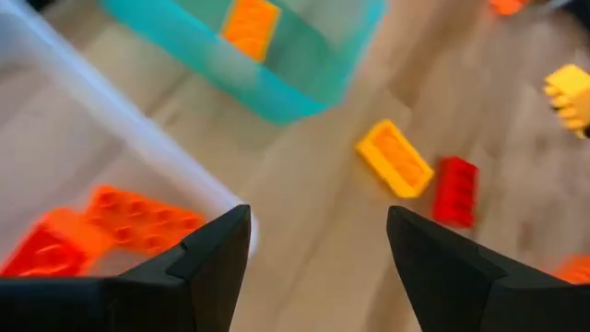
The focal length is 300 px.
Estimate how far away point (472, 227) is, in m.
0.31
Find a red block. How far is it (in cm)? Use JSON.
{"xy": [457, 171], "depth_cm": 28.7}
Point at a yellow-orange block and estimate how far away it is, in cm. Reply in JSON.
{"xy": [385, 148], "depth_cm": 25.9}
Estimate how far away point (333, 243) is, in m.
0.24
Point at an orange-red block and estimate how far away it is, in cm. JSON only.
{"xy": [146, 225], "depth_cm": 17.6}
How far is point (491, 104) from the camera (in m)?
0.36
